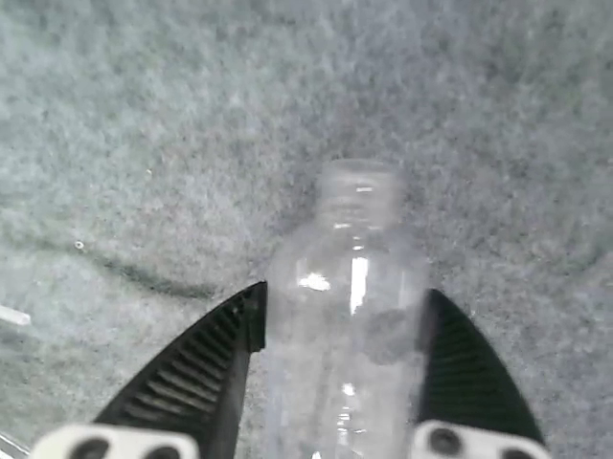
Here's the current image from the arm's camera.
**Please tell me the depth of the capless bottle at (347, 240) as seen from the camera.**
4.9 in

**If I'm looking through this camera, how far away is the grey mat at (144, 115)?**
4.8 in

**How far does point (214, 379) lie from the point of view of this shot?**
3.7 in

**Is point (20, 372) nearer to the point the photo was taken from than point (215, 227)?**
no

**Is point (558, 132) located more distant from the camera compared to point (97, 316)?**
no

**What's the camera's distance to point (13, 140)?**
5.0 in

